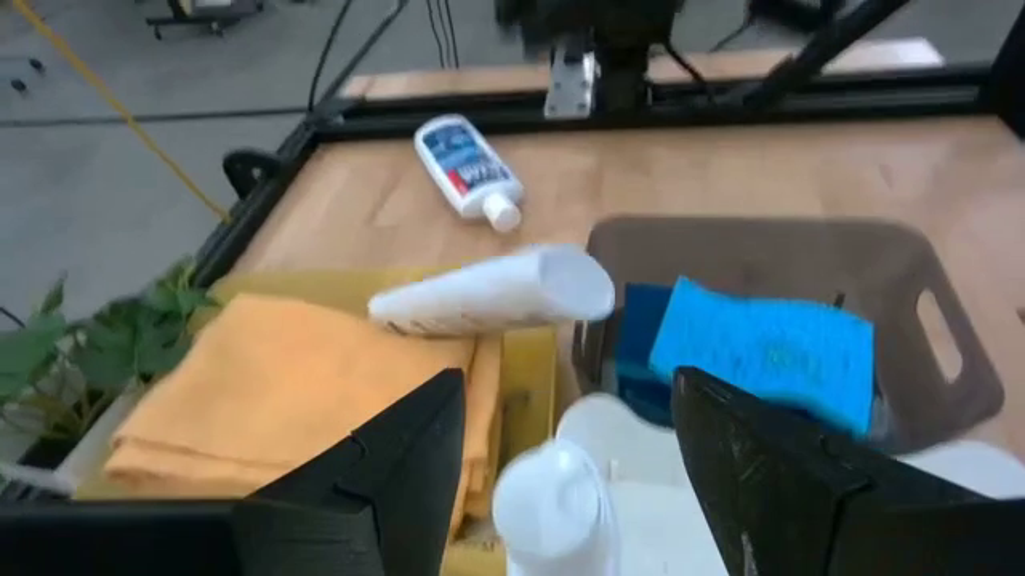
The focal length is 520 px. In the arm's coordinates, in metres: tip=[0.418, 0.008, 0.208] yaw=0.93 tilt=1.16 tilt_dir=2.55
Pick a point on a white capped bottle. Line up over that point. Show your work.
White capped bottle: at (550, 496)
Spot straight below the gripper: (570, 444)
Offset right in the picture ≈ -0.006 m
Offset up in the picture ≈ -0.012 m
Picture right, in the arm's axes = (cos(yaw), sin(yaw)) = (cos(0.93), sin(0.93)) = (0.598, 0.802)
Picture up, in the arm's axes = (-sin(yaw), cos(yaw)) = (-0.802, 0.598)
Move = offset right · picture right + offset up · picture up = -0.006 · (0.598, 0.802) + (-0.012) · (-0.802, 0.598) = (0.006, -0.012) m
Target = tip + move = (0.418, 0.008) + (0.006, -0.012) = (0.424, -0.004) m
Distance to move = √(0.006² + (-0.012)²) = 0.013 m
Lined up already (within 0.02 m)? 0.013 < 0.02, so yes
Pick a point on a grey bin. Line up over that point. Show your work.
Grey bin: at (897, 274)
Spot straight below the gripper: (570, 444)
Offset right in the picture ≈ 0.202 m
Offset up in the picture ≈ 0.164 m
Picture right, in the arm's axes = (cos(yaw), sin(yaw)) = (cos(0.93), sin(0.93)) = (0.598, 0.802)
Picture up, in the arm's axes = (-sin(yaw), cos(yaw)) = (-0.802, 0.598)
Move = offset right · picture right + offset up · picture up = 0.202 · (0.598, 0.802) + 0.164 · (-0.802, 0.598) = (-0.011, 0.260) m
Target = tip + move = (0.418, 0.008) + (-0.011, 0.260) = (0.407, 0.268) m
Distance to move = √((-0.011)² + 0.260²) = 0.260 m
Lined up already (within 0.02 m)? 0.260 ≥ 0.02, so no
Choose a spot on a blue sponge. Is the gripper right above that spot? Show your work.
Blue sponge: at (769, 346)
Spot straight below the gripper: (570, 444)
Offset right in the picture ≈ 0.104 m
Offset up in the picture ≈ 0.106 m
Picture right, in the arm's axes = (cos(yaw), sin(yaw)) = (cos(0.93), sin(0.93)) = (0.598, 0.802)
Picture up, in the arm's axes = (-sin(yaw), cos(yaw)) = (-0.802, 0.598)
Move = offset right · picture right + offset up · picture up = 0.104 · (0.598, 0.802) + 0.106 · (-0.802, 0.598) = (-0.023, 0.147) m
Target = tip + move = (0.418, 0.008) + (-0.023, 0.147) = (0.395, 0.155) m
Distance to move = √((-0.023)² + 0.147²) = 0.149 m
Lined up (within 0.02 m)? 0.149 ≥ 0.02, so no
